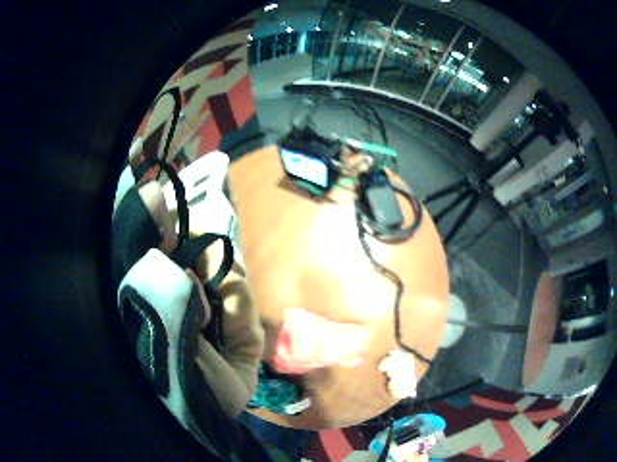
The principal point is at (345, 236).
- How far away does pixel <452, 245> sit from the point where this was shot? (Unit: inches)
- about 49.2in
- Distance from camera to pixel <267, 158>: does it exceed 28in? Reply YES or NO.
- NO
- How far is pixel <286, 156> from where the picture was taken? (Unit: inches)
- about 11.0in
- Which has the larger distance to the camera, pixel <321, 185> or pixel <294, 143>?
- pixel <321, 185>
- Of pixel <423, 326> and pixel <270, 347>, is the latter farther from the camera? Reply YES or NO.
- NO
